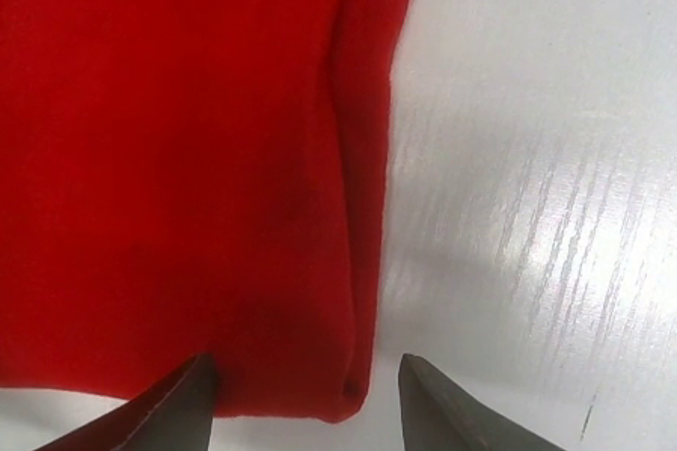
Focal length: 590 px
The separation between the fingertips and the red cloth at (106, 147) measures 0.09 meters.
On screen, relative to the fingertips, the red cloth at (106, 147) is higher.
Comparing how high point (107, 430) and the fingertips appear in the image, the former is lower.
